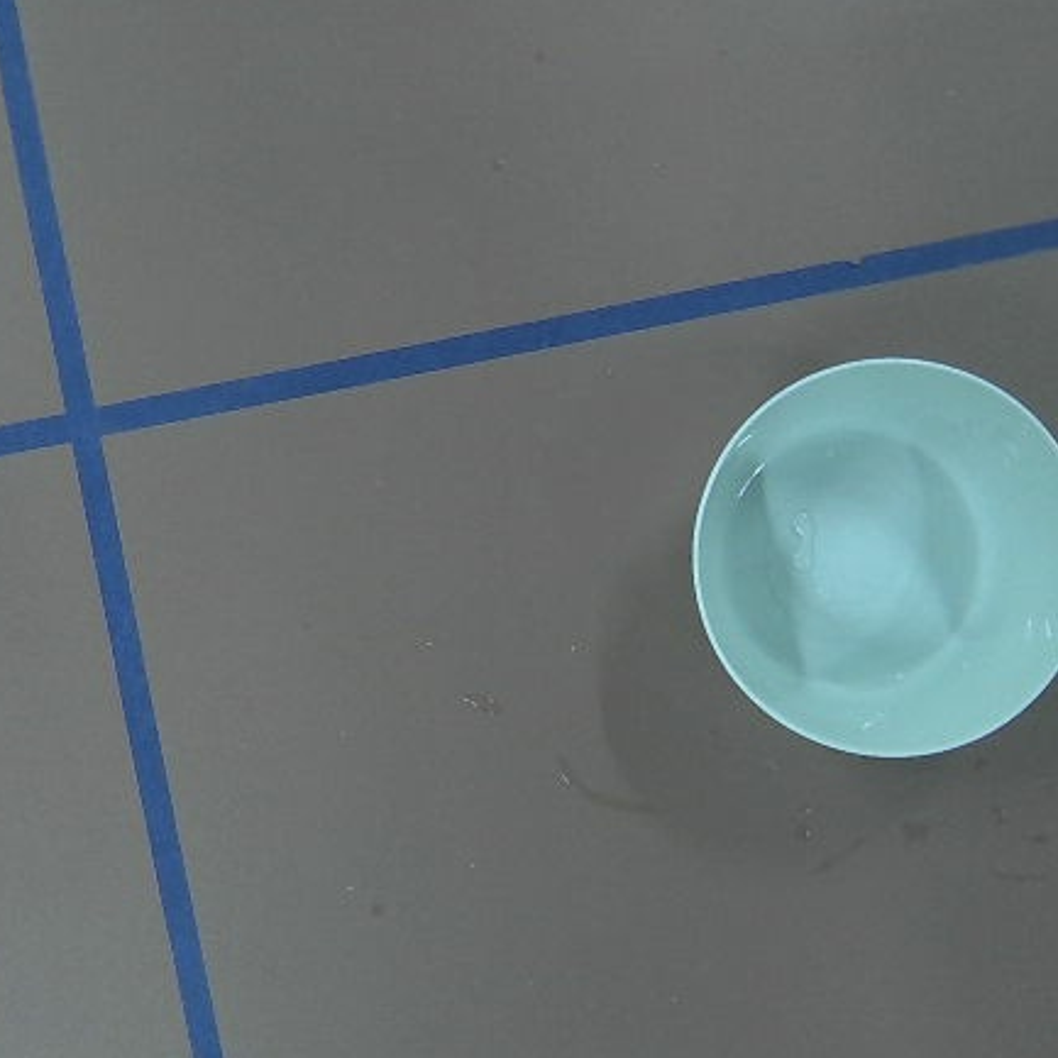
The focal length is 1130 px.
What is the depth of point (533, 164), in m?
0.387
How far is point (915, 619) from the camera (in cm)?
38.7
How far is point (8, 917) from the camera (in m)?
0.392
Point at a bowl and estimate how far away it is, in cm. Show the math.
Location: (1015, 497)
Edges: (893, 357), (893, 758)
Span in the image = 758 - 357 = 401 px
True span ≈ 12.5 cm
Distance = focal length * true span / span in the image = 1130 * 12.5 / 401 = 35.2 cm
